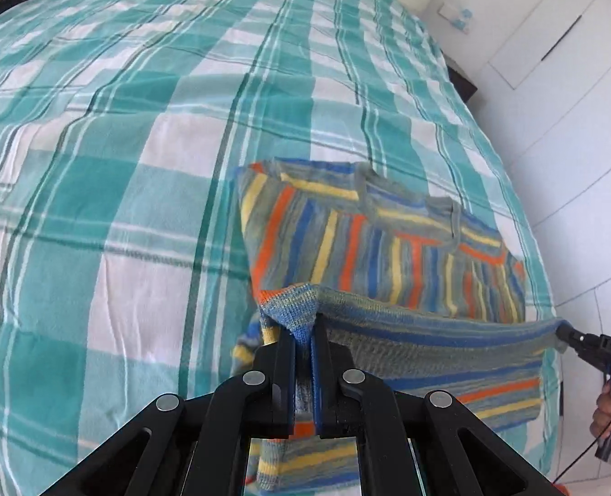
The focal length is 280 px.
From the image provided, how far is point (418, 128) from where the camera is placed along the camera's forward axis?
16.34 inches

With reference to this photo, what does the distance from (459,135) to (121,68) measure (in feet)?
2.03

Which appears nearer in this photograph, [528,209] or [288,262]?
[288,262]

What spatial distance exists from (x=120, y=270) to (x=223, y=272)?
0.08 m

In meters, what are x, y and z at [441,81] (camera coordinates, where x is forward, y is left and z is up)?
(0.721, -0.448, 0.542)

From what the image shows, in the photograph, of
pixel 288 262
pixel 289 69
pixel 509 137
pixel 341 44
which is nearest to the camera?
pixel 288 262

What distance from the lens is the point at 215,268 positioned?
206 mm

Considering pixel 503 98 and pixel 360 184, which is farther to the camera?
pixel 503 98

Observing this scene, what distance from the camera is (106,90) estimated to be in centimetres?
22.6

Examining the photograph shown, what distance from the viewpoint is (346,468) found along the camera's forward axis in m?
0.14

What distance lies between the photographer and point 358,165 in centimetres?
30.0

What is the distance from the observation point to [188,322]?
18.1cm

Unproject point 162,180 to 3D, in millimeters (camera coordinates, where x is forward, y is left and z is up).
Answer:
(218, 125, 59)

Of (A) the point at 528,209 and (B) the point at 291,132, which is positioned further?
(A) the point at 528,209

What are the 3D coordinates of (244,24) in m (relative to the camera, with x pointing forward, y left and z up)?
(0.450, 0.127, 0.481)

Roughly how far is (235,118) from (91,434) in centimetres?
31.9

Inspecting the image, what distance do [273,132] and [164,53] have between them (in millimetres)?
226

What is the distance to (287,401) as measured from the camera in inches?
2.93

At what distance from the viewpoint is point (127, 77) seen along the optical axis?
0.25 m

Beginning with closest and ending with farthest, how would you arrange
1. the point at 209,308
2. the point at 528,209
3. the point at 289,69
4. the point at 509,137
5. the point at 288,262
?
1. the point at 209,308
2. the point at 288,262
3. the point at 289,69
4. the point at 528,209
5. the point at 509,137

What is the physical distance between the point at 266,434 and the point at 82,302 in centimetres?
17.3

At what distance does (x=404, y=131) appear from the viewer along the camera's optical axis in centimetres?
39.0

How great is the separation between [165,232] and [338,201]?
0.542ft
